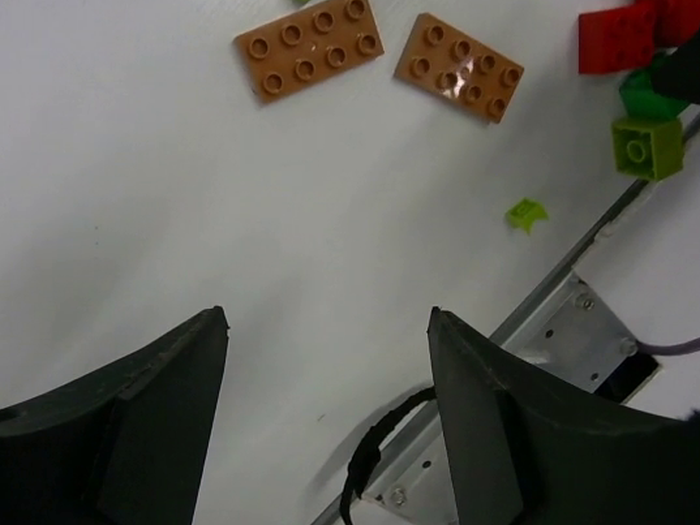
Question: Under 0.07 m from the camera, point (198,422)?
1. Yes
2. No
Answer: 2

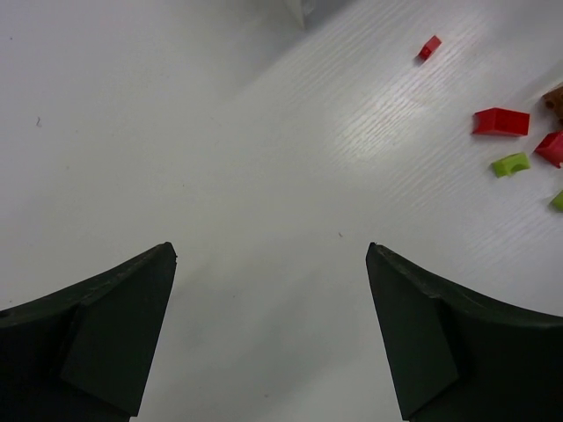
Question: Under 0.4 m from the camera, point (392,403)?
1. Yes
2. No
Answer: 1

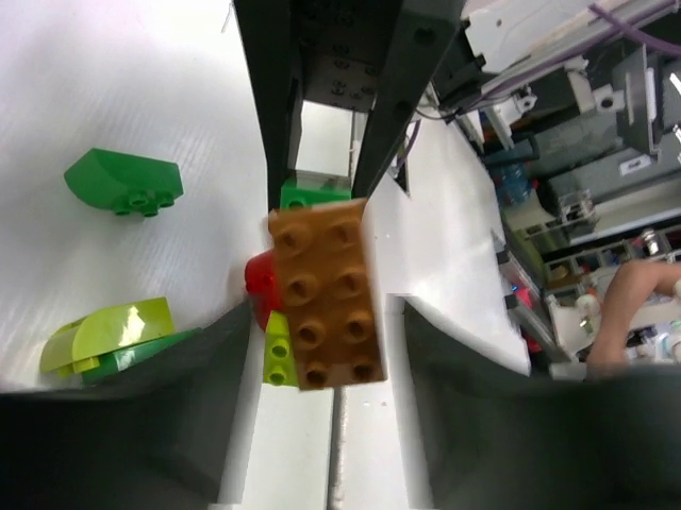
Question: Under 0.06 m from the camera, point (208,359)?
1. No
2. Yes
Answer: 1

